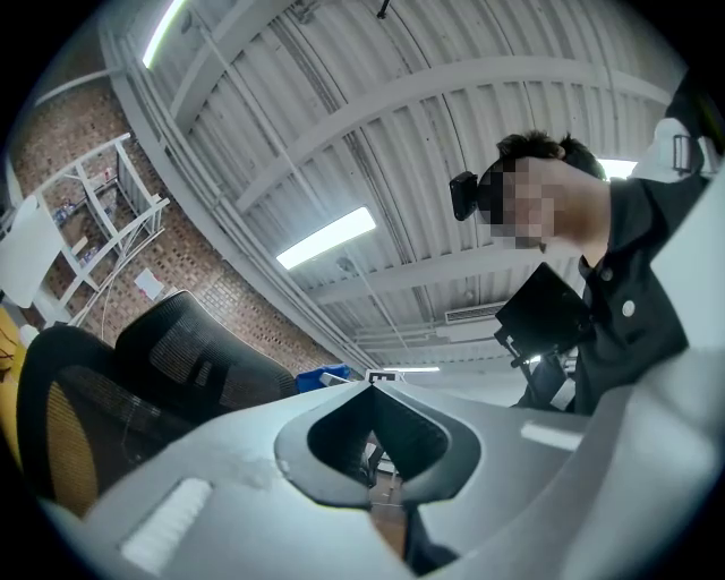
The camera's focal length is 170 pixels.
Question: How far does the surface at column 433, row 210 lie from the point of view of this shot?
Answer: 156.6 cm

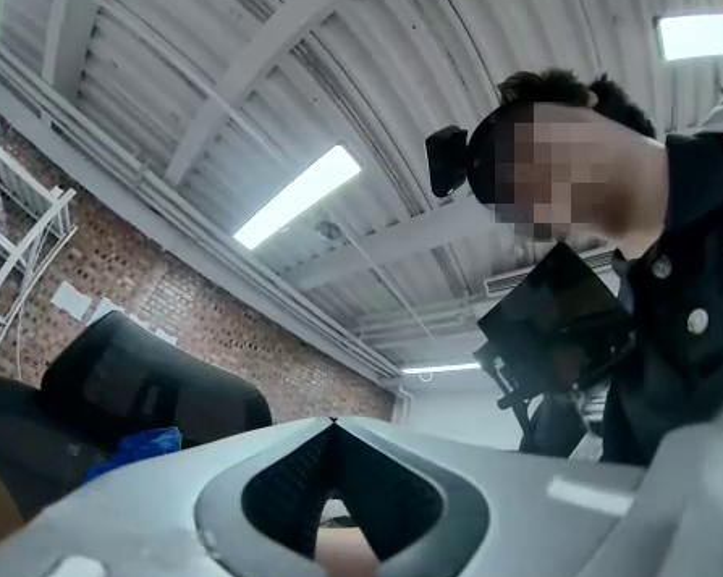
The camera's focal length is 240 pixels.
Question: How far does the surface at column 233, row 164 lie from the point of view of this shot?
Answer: 179.2 cm

